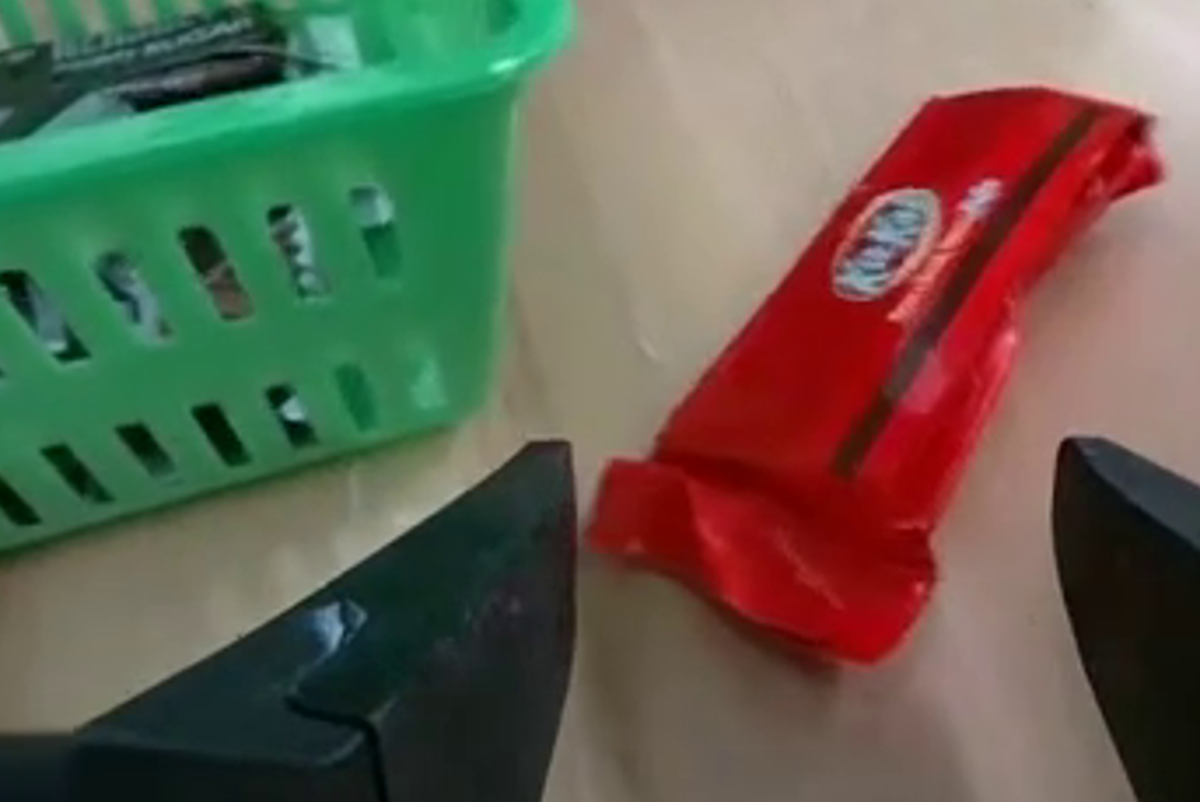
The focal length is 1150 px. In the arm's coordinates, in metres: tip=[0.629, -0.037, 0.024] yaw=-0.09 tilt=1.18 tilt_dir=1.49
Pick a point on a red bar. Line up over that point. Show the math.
Red bar: pixel (893, 344)
Spot straight below the gripper: (845, 517)
Error right in the image: about 0.006 m
Error up in the image: about 0.020 m
Image right, in the arm's axes = (cos(yaw), sin(yaw)) = (cos(-0.09), sin(-0.09)) = (0.996, -0.090)
Image up, in the arm's axes = (-sin(yaw), cos(yaw)) = (0.090, 0.996)
Move = error right * image right + error up * image up = 0.006 * (0.996, -0.090) + 0.020 * (0.090, 0.996) = (0.008, 0.019) m
Goal = tip + move = (0.629, -0.037) + (0.008, 0.019) = (0.637, -0.018) m
Distance to move = sqrt(0.008^2 + 0.019^2) = 0.021 m
Lined up before the move (within 0.02 m)? 0.021 >= 0.02, so no
